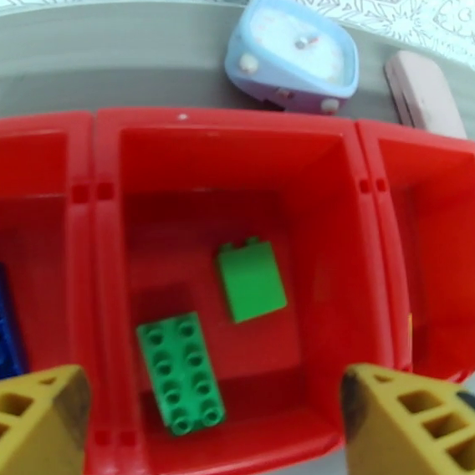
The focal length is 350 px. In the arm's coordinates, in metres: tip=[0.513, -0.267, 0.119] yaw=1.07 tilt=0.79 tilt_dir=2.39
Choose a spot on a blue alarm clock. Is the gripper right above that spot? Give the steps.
Blue alarm clock: at (293, 56)
Where the gripper would land: (173, 359)
Offset right in the picture ~ 0.073 m
Offset up in the picture ~ 0.186 m
Picture right, in the arm's axes = (cos(yaw), sin(yaw)) = (cos(1.07), sin(1.07)) = (0.480, 0.877)
Picture up, in the arm's axes = (-sin(yaw), cos(yaw)) = (-0.877, 0.480)
Move = offset right * picture right + offset up * picture up = 0.073 * (0.480, 0.877) + 0.186 * (-0.877, 0.480) = (-0.128, 0.153) m
Goal = tip + move = (0.513, -0.267) + (-0.128, 0.153) = (0.385, -0.114) m
Distance to move = sqrt((-0.128)**2 + 0.153**2) = 0.199 m
Lined up (within 0.02 m)? 0.199 >= 0.02, so no
